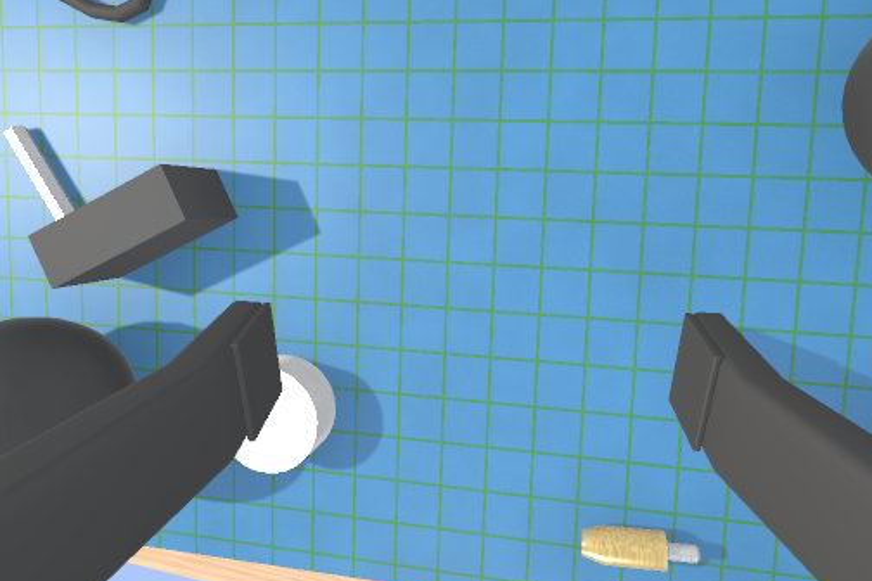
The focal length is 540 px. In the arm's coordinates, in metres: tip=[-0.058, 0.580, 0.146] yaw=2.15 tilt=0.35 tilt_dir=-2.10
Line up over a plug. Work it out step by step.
Plug: at (634, 549)
Where the gripper would land: (514, 294)
Error right in the picture ≈ 0.045 m
Error up in the picture ≈ -0.082 m
Picture right, in the arm's axes = (cos(yaw), sin(yaw)) = (cos(2.15), sin(2.15)) = (-0.547, 0.837)
Picture up, in the arm's axes = (-sin(yaw), cos(yaw)) = (-0.837, -0.547)
Move = error right · picture right + error up · picture up = 0.045 · (-0.547, 0.837) + (-0.082) · (-0.837, -0.547) = (0.044, 0.083) m
New position = tip + move = (-0.058, 0.580) + (0.044, 0.083) = (-0.014, 0.663) m
Distance to move = √(0.044² + 0.083²) = 0.094 m
Lined up to begin with (within 0.02 m)? 0.094 ≥ 0.02, so no
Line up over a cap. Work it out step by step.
Cap: at (293, 419)
Where the gripper would land: (514, 294)
Error right in the picture ≈ -0.076 m
Error up in the picture ≈ -0.046 m
Picture right, in the arm's axes = (cos(yaw), sin(yaw)) = (cos(2.15), sin(2.15)) = (-0.547, 0.837)
Picture up, in the arm's axes = (-sin(yaw), cos(yaw)) = (-0.837, -0.547)
Move = error right · picture right + error up · picture up = -0.076 · (-0.547, 0.837) + (-0.046) · (-0.837, -0.547) = (0.080, -0.038) m
New position = tip + move = (-0.058, 0.580) + (0.080, -0.038) = (0.022, 0.542) m
Distance to move = √(0.080² + (-0.038)²) = 0.089 m
Lined up to begin with (within 0.02 m)? 0.089 ≥ 0.02, so no
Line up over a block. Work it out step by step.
Block: at (132, 225)
Where the gripper would land: (514, 294)
Error right in the picture ≈ -0.127 m
Error up in the picture ≈ 0.022 m
Picture right, in the arm's axes = (cos(yaw), sin(yaw)) = (cos(2.15), sin(2.15)) = (-0.547, 0.837)
Picture up, in the arm's axes = (-sin(yaw), cos(yaw)) = (-0.837, -0.547)
Move = error right · picture right + error up · picture up = -0.127 · (-0.547, 0.837) + 0.022 · (-0.837, -0.547) = (0.051, -0.118) m
New position = tip + move = (-0.058, 0.580) + (0.051, -0.118) = (-0.007, 0.462) m
Distance to move = √(0.051² + (-0.118)²) = 0.129 m
Lined up to begin with (within 0.02 m)? 0.129 ≥ 0.02, so no
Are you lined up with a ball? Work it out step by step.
Ball: at (52, 376)
Where the gripper would land: (514, 294)
Error right in the picture ≈ -0.142 m
Error up in the picture ≈ -0.025 m
Picture right, in the arm's axes = (cos(yaw), sin(yaw)) = (cos(2.15), sin(2.15)) = (-0.547, 0.837)
Picture up, in the arm's axes = (-sin(yaw), cos(yaw)) = (-0.837, -0.547)
Move = error right · picture right + error up · picture up = -0.142 · (-0.547, 0.837) + (-0.025) · (-0.837, -0.547) = (0.099, -0.105) m
New position = tip + move = (-0.058, 0.580) + (0.099, -0.105) = (0.041, 0.475) m
Distance to move = √(0.099² + (-0.105)²) = 0.144 m
Lined up (within 0.02 m)? 0.144 ≥ 0.02, so no
